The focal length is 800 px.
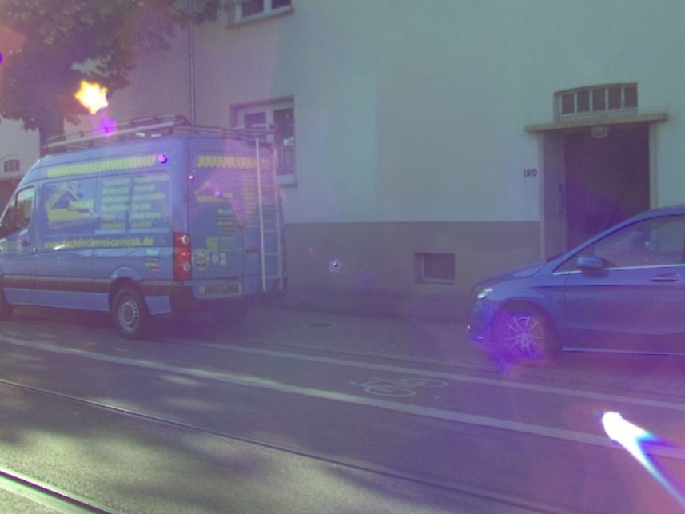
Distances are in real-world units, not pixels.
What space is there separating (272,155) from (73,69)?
5.31 metres

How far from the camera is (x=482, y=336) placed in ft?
28.3

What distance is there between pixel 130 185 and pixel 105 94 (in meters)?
5.47

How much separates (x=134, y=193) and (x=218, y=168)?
1167 mm

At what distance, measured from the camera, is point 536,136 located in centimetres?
1191

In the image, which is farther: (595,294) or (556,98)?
(556,98)

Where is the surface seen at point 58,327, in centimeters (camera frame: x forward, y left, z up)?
(1126, 411, -99)

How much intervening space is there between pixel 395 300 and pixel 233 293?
3.29 meters

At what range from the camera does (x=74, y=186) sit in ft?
35.9

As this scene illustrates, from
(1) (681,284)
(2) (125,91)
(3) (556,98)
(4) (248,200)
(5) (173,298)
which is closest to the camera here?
(1) (681,284)

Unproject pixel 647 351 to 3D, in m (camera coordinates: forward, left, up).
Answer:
(7.61, -2.76, -0.83)

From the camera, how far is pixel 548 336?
8.07m

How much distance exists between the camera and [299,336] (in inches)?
406

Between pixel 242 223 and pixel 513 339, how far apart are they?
371cm

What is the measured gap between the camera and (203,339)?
10.2 metres

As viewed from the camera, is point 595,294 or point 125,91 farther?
point 125,91

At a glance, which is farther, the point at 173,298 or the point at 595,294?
the point at 173,298

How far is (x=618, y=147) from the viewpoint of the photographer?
14233 millimetres

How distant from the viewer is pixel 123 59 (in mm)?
14734

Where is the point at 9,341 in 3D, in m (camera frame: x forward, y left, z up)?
(9.73, 4.19, -1.04)

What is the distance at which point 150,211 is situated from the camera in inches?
388

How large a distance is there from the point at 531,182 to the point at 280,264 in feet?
13.2

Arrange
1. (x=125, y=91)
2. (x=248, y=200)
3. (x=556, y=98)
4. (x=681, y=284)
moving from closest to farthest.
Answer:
(x=681, y=284) → (x=248, y=200) → (x=556, y=98) → (x=125, y=91)
